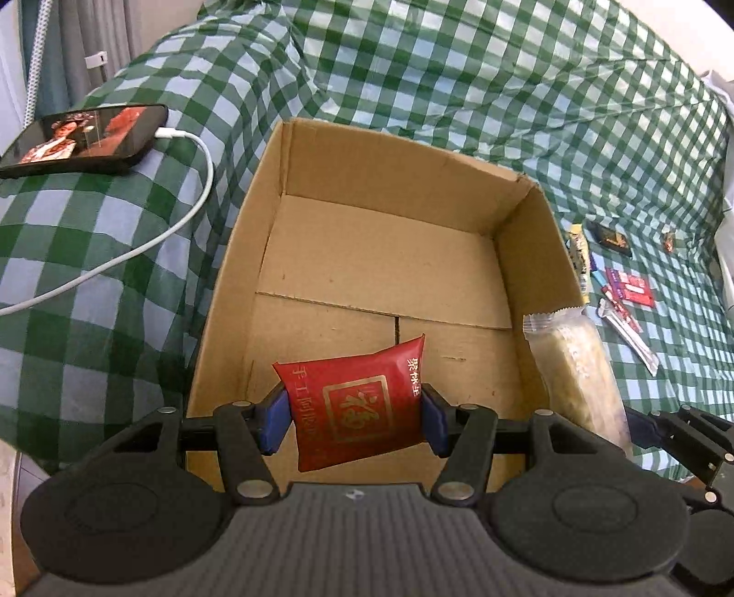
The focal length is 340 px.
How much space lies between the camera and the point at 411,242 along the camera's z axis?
37.8 centimetres

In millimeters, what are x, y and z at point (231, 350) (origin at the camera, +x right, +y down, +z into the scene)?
(-89, 31, 228)

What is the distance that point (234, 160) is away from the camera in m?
0.34

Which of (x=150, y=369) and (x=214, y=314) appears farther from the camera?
(x=150, y=369)

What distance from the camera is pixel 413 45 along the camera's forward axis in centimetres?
45.4

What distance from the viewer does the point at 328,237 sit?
1.162 feet

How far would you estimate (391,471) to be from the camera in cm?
25.3

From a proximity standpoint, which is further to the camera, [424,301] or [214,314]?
[424,301]

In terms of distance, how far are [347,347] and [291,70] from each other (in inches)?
16.62

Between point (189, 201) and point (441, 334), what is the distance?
261 millimetres

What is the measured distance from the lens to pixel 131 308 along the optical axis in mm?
192

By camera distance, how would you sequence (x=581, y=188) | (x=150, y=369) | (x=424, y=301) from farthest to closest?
(x=581, y=188)
(x=424, y=301)
(x=150, y=369)

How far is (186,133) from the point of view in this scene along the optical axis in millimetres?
206

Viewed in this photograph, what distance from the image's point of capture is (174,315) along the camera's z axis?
0.794ft

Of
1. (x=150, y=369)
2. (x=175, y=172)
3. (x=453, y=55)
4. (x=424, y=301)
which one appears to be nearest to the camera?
(x=150, y=369)

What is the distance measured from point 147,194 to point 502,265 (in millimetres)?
375

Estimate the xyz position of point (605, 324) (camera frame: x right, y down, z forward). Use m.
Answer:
(0.381, 0.028, 0.422)

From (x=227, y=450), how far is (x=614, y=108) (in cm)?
82.8

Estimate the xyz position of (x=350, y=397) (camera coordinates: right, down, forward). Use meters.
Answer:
(-0.003, 0.037, 0.137)

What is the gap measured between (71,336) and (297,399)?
0.14m

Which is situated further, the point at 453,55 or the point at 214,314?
the point at 453,55

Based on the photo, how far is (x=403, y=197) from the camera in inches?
14.51

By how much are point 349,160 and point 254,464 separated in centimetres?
32.0
